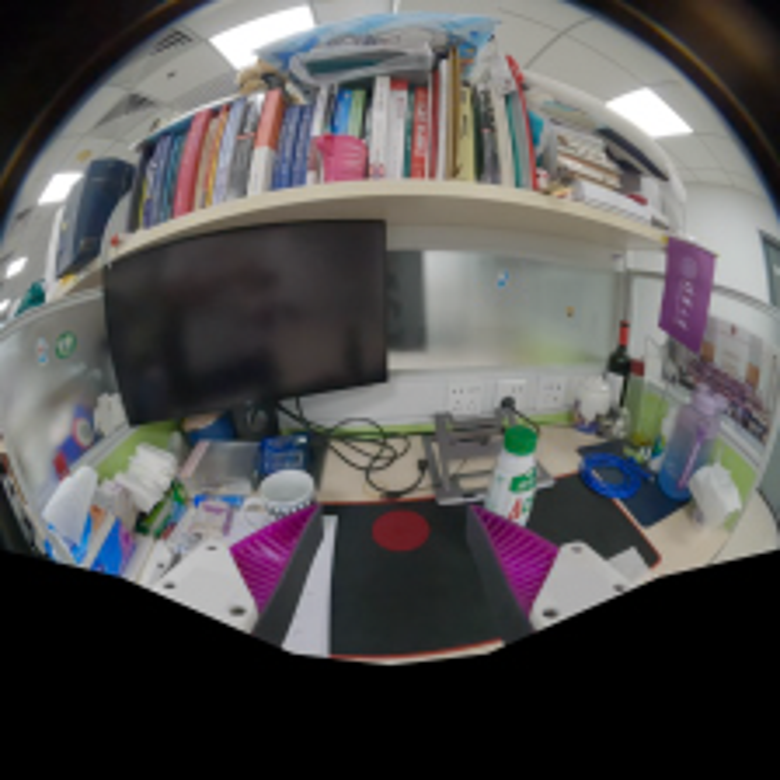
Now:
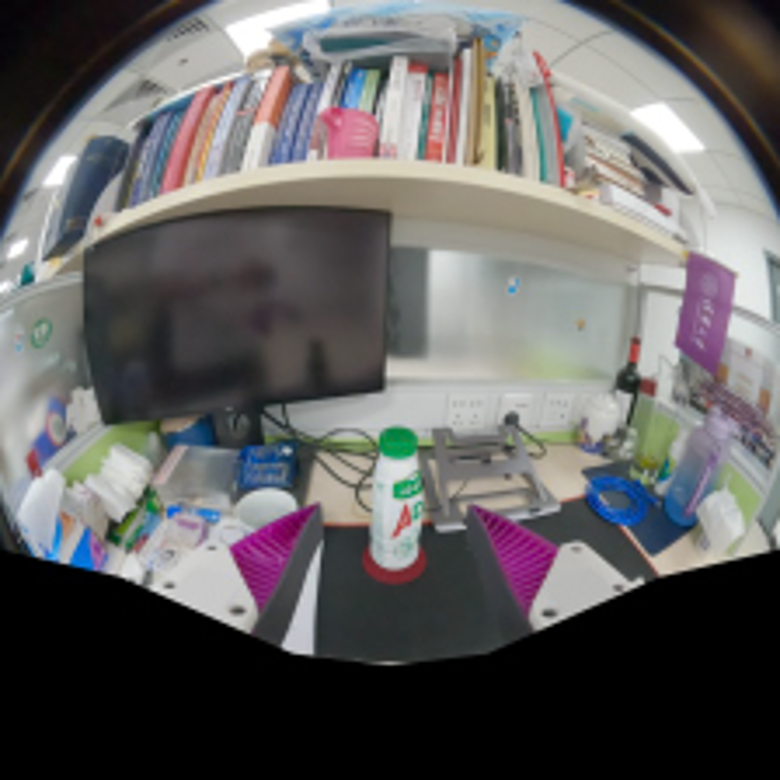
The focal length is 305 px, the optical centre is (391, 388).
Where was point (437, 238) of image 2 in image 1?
[429, 240]
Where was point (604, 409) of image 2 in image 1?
[596, 390]
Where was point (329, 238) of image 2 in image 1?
[330, 248]
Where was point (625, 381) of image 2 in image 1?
[616, 363]
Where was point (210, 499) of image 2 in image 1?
[233, 486]
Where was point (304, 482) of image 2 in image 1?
[318, 468]
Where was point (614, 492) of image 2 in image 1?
[607, 468]
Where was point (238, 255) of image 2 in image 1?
[250, 268]
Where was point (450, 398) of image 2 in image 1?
[449, 386]
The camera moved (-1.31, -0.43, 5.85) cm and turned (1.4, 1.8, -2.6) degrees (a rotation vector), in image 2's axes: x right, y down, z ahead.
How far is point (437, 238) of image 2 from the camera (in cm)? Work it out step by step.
Same point in image 1: (429, 240)
Lens distortion: too large to triangulate
Estimated depth ≈ 52.5 cm
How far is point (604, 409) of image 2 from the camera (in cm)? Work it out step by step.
Same point in image 1: (596, 390)
Lens distortion: too large to triangulate
Estimated depth ≈ 54.9 cm
